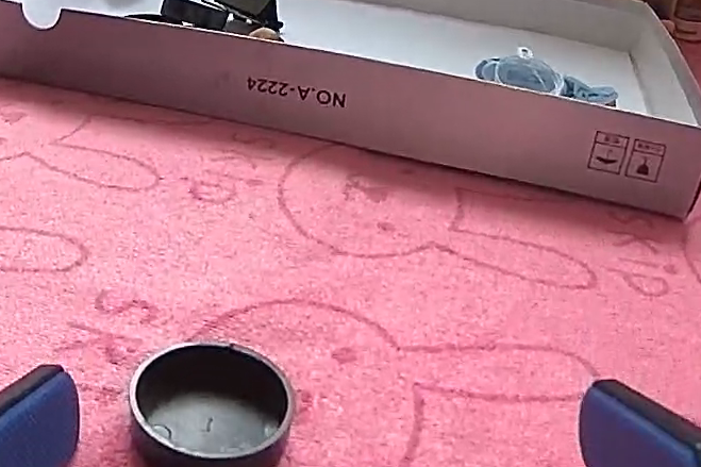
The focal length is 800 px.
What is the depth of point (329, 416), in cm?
17.0
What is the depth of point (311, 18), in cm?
44.5
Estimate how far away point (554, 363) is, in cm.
19.4
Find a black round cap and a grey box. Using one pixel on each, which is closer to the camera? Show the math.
Black round cap: at (213, 406), depth ≈ 16.3 cm
Grey box: at (378, 76), depth ≈ 27.6 cm
Compare the depths: 16.3 < 27.6
Answer: black round cap
